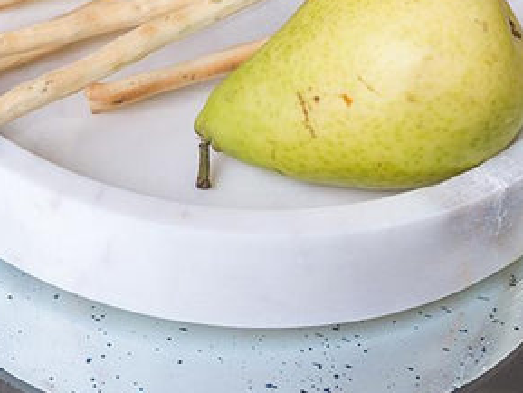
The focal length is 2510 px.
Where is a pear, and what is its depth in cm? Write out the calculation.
Pixel: (380, 76)
Endpoints: (199, 134), (522, 33)
Size in the image = sqrt((522 - 199)^2 + (134 - 33)^2) = 338 px
Actual size: about 9.3 cm
Depth = focal length * actual size / size in the image = 2510 * 9.3 / 338 = 69.1 cm
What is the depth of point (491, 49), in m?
0.684
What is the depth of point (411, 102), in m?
0.683
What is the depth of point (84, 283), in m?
0.691
